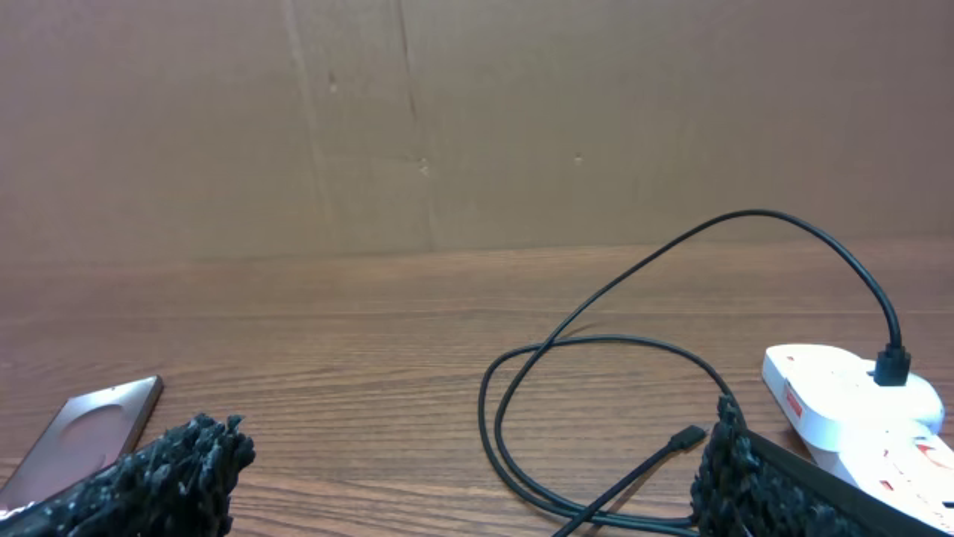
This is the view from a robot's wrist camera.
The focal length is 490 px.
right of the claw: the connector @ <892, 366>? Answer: yes
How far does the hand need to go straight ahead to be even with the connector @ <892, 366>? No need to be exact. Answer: ~146 millimeters
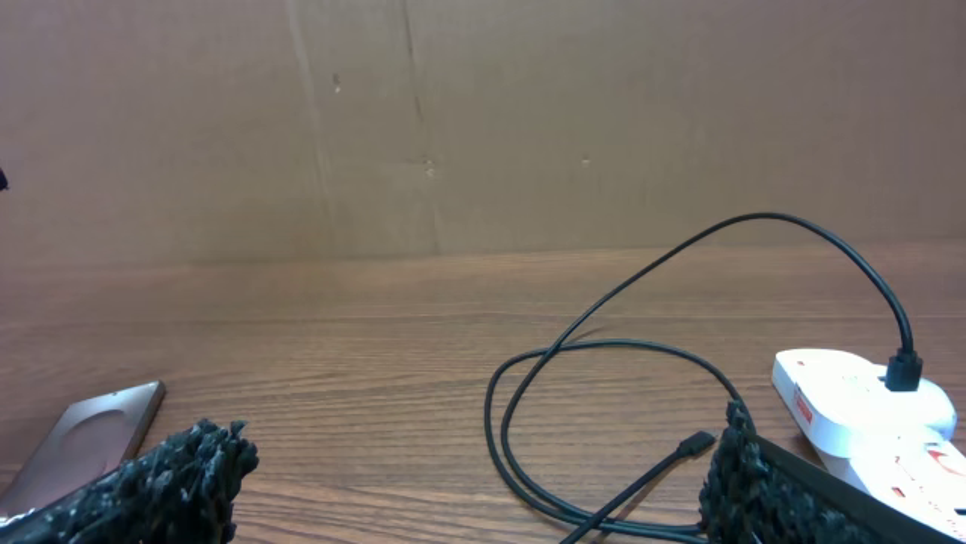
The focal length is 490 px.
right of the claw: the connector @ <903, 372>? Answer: yes
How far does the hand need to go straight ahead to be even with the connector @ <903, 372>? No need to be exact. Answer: ~145 millimeters
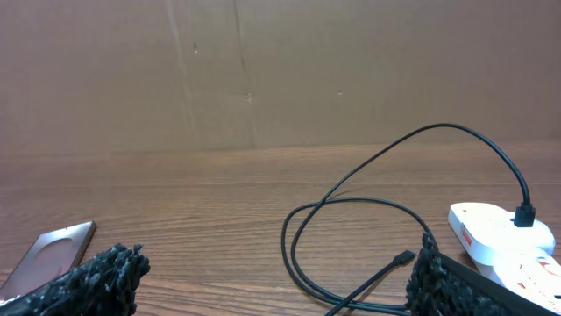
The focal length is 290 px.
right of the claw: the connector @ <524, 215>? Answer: yes
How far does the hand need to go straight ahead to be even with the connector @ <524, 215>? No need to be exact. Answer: ~146 millimeters
